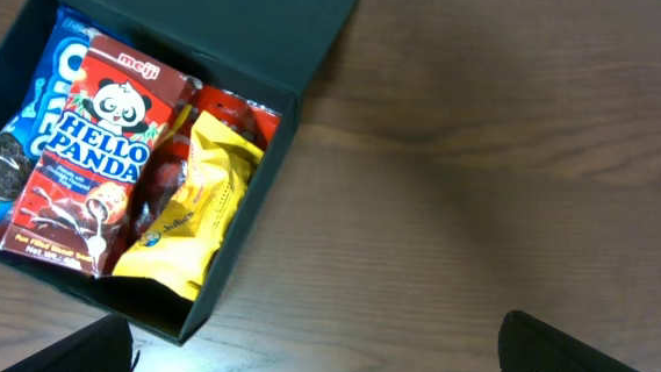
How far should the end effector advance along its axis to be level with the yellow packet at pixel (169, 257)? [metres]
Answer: 0.131 metres.
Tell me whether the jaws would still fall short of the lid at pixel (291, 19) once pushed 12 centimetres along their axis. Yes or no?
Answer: Yes.
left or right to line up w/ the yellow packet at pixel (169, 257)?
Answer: Should be left.
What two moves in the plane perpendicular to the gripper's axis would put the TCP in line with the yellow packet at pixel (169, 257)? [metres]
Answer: Move 0.090 metres to the left and 0.059 metres down.
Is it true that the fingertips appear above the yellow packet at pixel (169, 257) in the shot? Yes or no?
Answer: No.
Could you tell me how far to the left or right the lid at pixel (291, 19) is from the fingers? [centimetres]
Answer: 1.8 centimetres to the left, roughly.
